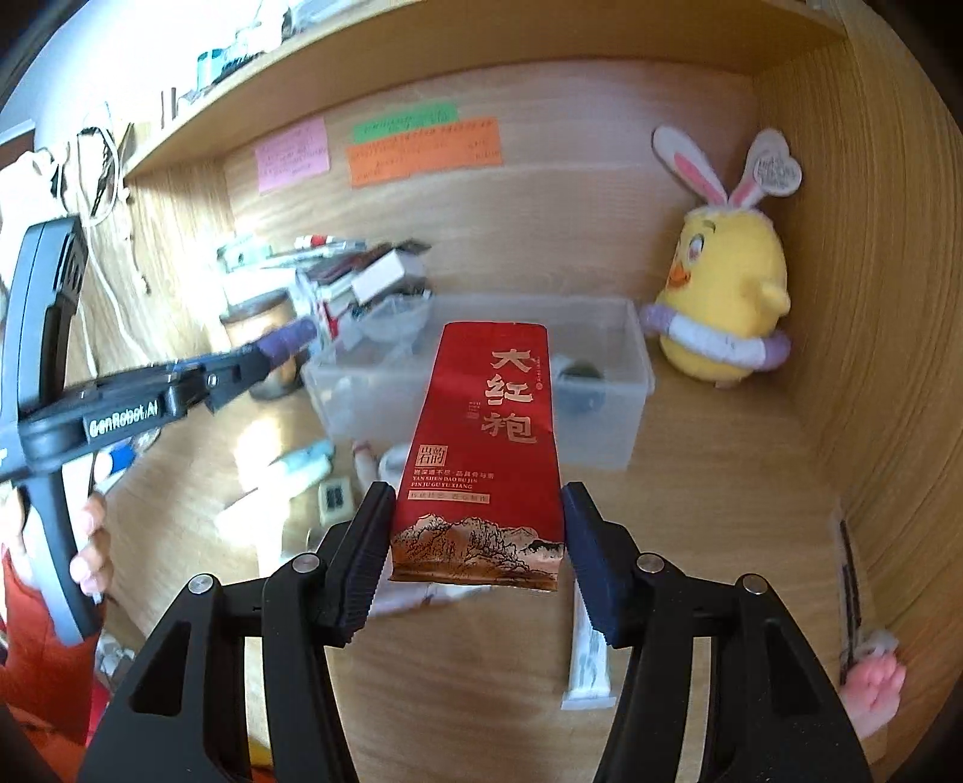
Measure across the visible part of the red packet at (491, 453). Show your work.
True size ≈ 5.2 cm
Endpoints: (412, 449), (556, 458)
Size in the image = √((556 − 412)² + (458 − 449)²) = 144 px
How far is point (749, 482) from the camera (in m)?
0.22
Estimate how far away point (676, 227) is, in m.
0.36
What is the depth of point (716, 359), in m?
0.25
